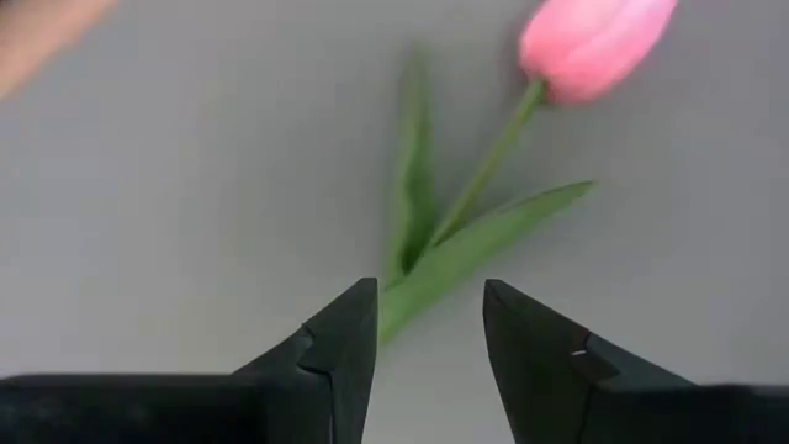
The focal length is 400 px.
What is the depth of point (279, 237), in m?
0.14
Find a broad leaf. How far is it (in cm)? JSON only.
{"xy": [450, 260], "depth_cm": 13.9}
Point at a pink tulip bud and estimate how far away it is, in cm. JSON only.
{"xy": [587, 38], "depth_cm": 10.7}
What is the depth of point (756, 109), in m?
0.14
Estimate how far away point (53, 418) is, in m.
0.04
